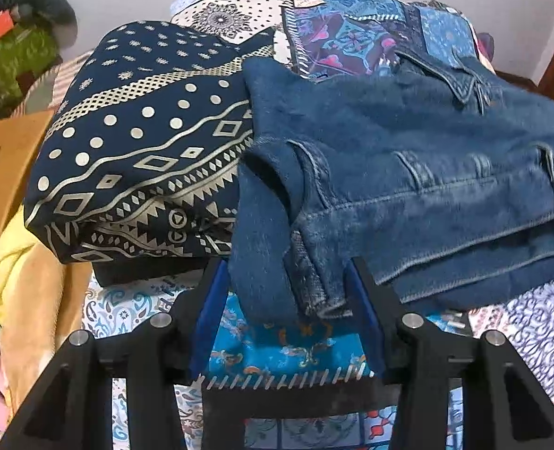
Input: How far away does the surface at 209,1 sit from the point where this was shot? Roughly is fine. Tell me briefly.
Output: Close to 37 cm.
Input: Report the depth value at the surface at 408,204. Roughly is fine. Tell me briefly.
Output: The surface at 408,204 sits about 15 cm away.
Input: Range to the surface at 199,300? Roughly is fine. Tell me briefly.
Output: Around 9 cm.
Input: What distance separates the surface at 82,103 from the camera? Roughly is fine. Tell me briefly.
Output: Around 14 cm.
